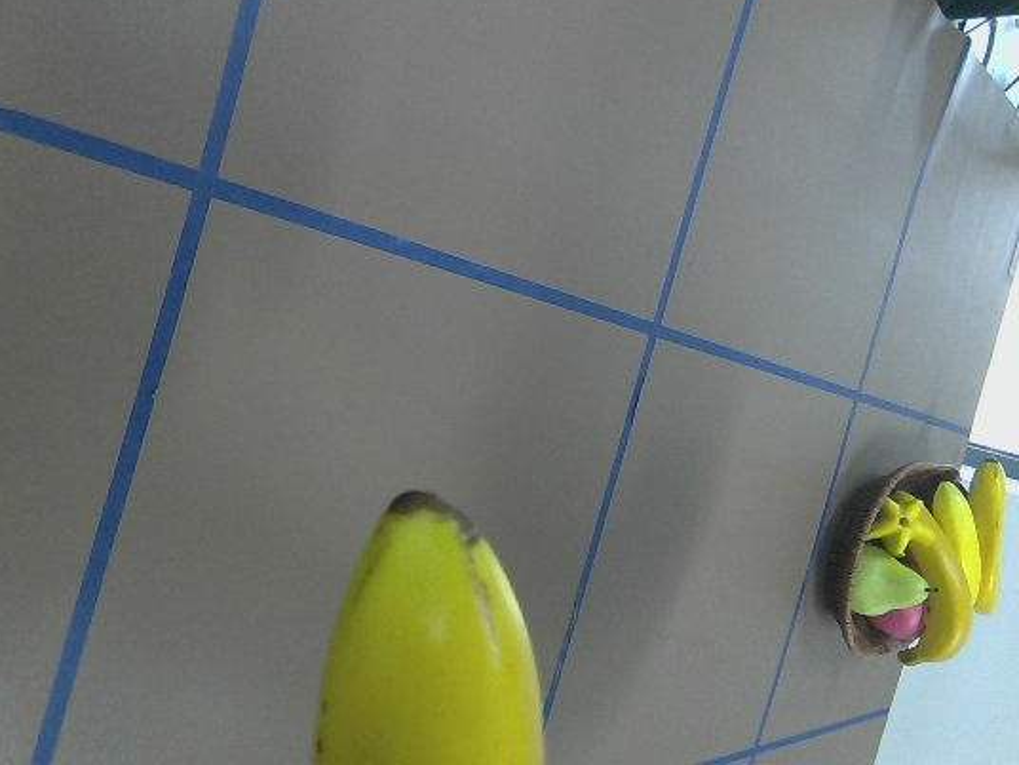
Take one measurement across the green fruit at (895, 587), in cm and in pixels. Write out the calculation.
Physical size ≈ 8.5 cm
Edges: (854, 575), (927, 597)
Size in pixels = √((927 - 854)² + (597 - 575)²) = 76 px
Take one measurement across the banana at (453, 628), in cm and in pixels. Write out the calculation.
Physical size ≈ 3.0 cm
Edges: (335, 628), (525, 628)
Size in pixels = 525 - 335 = 190 px
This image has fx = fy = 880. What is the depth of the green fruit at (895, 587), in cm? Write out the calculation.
Distance from the camera = focal length · physical size / size in pixels = 880 · 8.5 / 76 = 98.4 cm
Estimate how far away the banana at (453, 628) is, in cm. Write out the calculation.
Distance from the camera = focal length · physical size / size in pixels = 880 · 3.0 / 190 = 13.9 cm
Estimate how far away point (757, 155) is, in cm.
72.1
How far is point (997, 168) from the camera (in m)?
1.071
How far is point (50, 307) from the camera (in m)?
0.382
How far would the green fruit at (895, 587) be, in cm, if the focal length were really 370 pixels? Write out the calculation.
Distance from the camera = focal length · physical size / size in pixels = 370 · 8.5 / 76 = 41.4 cm
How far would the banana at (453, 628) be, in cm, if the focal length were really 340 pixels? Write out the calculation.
Distance from the camera = focal length · physical size / size in pixels = 340 · 3.0 / 190 = 5.4 cm
